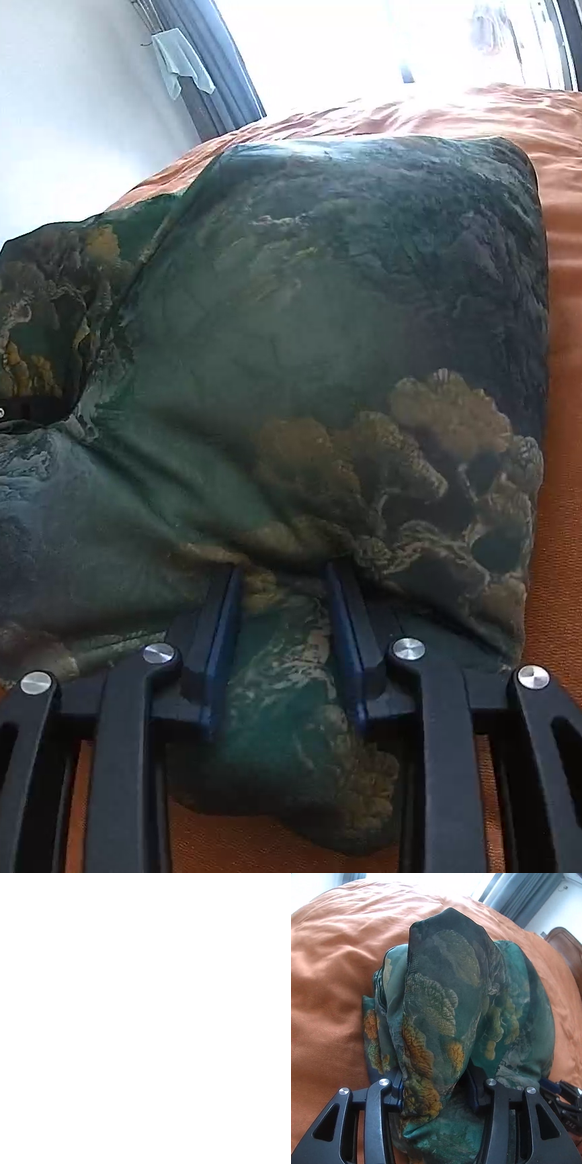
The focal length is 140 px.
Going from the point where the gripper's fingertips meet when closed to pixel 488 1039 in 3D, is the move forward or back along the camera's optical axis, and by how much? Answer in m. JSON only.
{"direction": "back", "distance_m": 0.023}

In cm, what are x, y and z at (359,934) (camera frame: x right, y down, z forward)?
(-11.2, -12.4, 15.1)

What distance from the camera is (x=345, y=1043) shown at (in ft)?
0.304

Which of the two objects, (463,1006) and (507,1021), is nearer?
(463,1006)

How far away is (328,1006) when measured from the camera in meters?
0.095

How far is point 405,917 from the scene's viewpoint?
0.722 feet

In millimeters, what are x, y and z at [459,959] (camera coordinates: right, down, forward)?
(14, -35, 75)

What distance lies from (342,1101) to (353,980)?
0.110 metres

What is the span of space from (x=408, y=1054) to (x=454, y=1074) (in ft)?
0.095

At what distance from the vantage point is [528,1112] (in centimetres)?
4.6

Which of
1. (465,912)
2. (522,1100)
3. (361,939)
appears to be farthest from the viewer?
(465,912)

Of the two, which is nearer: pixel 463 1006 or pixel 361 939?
pixel 463 1006

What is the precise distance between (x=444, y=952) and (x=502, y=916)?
147.2 cm

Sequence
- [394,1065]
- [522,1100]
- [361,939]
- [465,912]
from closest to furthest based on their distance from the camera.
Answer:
[522,1100] → [394,1065] → [361,939] → [465,912]

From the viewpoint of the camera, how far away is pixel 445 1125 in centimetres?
6.9

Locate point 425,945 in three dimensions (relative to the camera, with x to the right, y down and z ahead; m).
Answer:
(-0.007, -0.043, 0.073)

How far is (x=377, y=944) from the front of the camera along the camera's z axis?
15.3 centimetres

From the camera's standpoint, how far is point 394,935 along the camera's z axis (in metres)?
0.176

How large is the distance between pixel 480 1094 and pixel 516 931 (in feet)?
4.224

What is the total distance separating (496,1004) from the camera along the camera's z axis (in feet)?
0.356

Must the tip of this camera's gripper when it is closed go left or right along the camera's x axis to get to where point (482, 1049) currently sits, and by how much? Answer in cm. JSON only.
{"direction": "right", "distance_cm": 4.0}

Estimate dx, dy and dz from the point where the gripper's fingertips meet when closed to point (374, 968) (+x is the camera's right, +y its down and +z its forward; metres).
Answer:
(-0.066, -0.093, 0.002)

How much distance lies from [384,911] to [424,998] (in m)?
0.280

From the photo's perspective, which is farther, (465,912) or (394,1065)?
(465,912)

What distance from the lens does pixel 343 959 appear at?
0.393 ft

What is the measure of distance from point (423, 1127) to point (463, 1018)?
0.074 metres

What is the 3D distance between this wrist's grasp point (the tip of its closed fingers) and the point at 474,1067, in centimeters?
4.8
